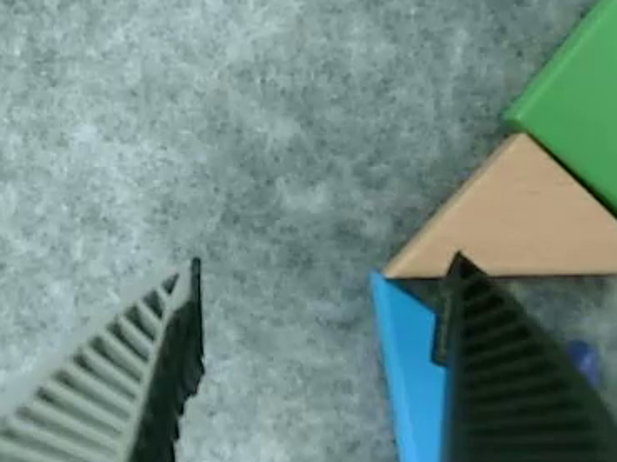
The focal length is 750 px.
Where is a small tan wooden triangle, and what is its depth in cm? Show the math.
Pixel: (522, 217)
Edge pixels: (521, 134), (524, 274)
Size in the image = sqrt((524 - 521)**2 + (274 - 134)**2) = 140 px
Real size ~ 2.4 cm
Depth = focal length * real size / size in the image = 750 * 2.4 / 140 = 12.9 cm
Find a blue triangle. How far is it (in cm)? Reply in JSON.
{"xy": [404, 321], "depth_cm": 13.2}
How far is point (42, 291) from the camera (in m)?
0.14
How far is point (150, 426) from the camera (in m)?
0.09
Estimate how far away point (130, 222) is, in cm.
13.8
